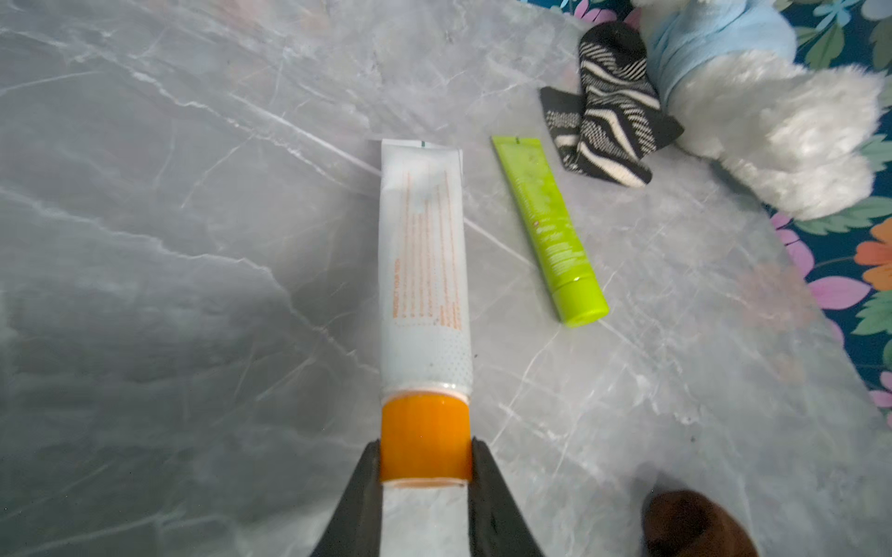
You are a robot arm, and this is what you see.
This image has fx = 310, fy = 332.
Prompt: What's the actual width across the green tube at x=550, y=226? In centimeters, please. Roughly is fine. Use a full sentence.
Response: The true width of the green tube at x=550, y=226 is 3 cm.

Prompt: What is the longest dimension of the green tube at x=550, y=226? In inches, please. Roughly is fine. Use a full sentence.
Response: The estimated length of the green tube at x=550, y=226 is 6 in.

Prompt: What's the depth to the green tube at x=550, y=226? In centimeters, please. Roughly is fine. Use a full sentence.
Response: The camera is separated from the green tube at x=550, y=226 by 22 cm.

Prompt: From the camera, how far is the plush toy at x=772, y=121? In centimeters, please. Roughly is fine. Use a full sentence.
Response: The estimated depth of the plush toy at x=772, y=121 from the camera is 23 cm.

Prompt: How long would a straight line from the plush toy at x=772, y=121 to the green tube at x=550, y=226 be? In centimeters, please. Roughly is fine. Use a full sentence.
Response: The distance from the plush toy at x=772, y=121 to the green tube at x=550, y=226 is 19 cm.

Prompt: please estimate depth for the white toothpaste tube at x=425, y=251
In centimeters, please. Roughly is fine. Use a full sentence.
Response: The white toothpaste tube at x=425, y=251 has a depth from the camera of 12 cm.

